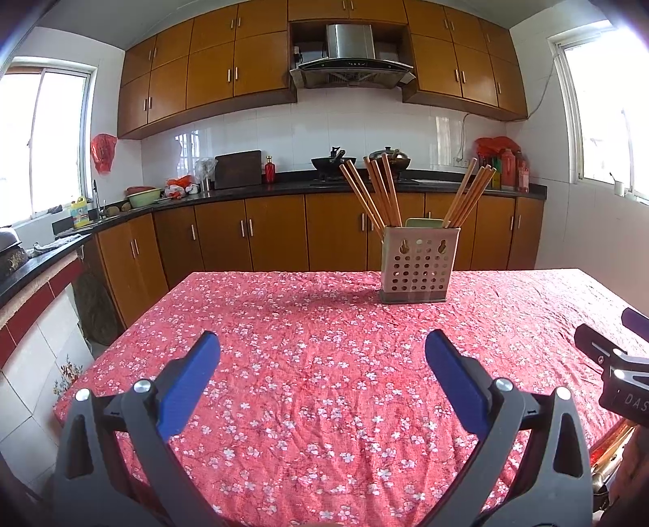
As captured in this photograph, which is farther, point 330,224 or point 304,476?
point 330,224

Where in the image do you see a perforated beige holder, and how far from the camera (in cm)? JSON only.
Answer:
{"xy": [419, 266], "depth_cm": 41.4}

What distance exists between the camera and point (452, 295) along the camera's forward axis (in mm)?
455

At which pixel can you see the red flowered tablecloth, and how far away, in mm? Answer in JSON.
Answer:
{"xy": [325, 365], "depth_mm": 306}

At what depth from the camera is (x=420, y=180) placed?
1.945m

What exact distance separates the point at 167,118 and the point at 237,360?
2.124 metres

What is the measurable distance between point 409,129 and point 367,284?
6.147 feet

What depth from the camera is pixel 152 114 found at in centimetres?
141.7

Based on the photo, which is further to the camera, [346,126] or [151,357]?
[346,126]

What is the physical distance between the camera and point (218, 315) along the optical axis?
417 mm

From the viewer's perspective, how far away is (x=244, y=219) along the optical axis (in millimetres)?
1541

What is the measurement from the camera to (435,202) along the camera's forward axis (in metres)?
1.481

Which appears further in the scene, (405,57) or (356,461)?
(405,57)

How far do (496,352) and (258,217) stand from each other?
4.871ft

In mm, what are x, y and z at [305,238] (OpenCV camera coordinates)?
(-114, -170, 1586)

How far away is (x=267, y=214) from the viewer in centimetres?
152.8

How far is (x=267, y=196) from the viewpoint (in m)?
1.487

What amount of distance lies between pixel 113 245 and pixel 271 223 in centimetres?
105.5

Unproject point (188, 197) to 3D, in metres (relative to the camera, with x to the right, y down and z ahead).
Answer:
(-1.104, -0.550, 1.769)
